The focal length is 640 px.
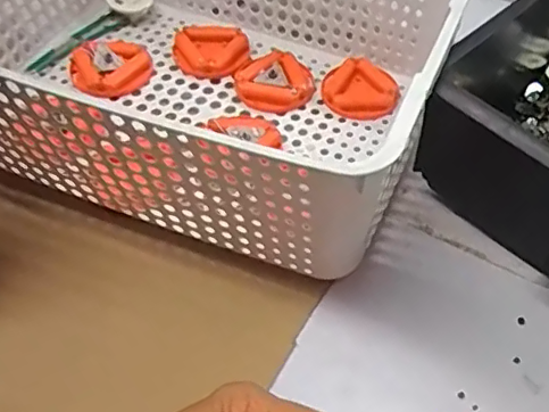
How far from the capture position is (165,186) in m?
0.396

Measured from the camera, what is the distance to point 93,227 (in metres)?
0.452

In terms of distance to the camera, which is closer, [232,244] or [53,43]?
[232,244]

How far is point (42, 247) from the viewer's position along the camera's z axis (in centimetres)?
44.1

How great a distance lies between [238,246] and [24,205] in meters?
0.155

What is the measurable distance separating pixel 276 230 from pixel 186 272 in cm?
7.5

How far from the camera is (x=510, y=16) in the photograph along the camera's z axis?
42.6cm

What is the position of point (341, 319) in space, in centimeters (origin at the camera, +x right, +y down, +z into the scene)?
(4.5, 7.4, 40.9)

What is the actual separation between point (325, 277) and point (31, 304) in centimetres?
18.2

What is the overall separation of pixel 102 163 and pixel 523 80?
1.131 ft

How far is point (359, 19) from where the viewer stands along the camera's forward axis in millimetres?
539

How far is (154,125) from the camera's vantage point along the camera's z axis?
0.347m

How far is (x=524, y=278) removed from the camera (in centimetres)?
42.4

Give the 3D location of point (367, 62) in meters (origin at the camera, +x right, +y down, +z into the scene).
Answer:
(0.082, -0.123, 0.551)

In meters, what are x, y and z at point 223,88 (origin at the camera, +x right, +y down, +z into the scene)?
(-0.039, -0.096, 0.540)

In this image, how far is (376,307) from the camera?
0.416m

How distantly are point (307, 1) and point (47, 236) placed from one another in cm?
28.5

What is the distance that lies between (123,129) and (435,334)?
0.742 ft

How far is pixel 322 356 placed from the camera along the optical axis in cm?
39.2

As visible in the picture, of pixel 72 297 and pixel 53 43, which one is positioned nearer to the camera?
pixel 72 297
